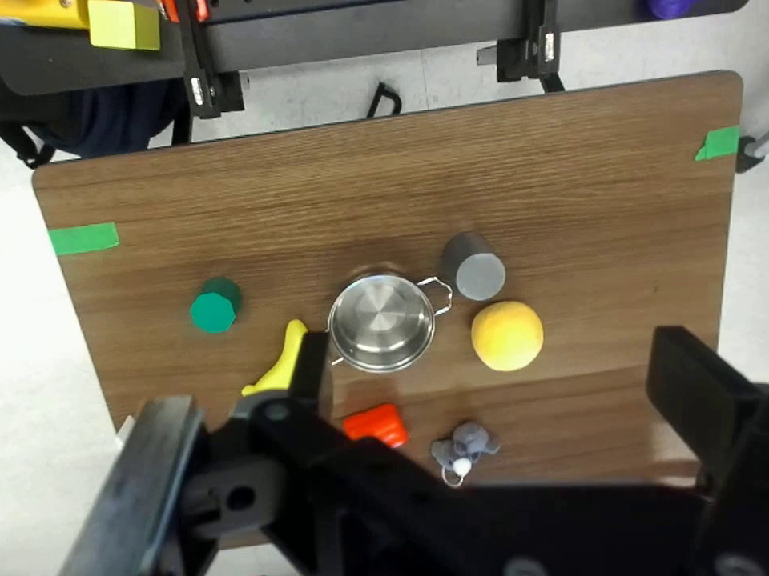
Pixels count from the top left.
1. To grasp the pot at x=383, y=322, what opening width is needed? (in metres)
about 0.102 m
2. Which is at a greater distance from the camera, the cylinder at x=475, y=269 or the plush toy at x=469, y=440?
the plush toy
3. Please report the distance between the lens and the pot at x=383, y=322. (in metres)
about 0.579 m
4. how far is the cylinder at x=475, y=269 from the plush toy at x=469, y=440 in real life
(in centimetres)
about 20.7 cm
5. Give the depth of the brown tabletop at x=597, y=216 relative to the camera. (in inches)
about 21.9 in
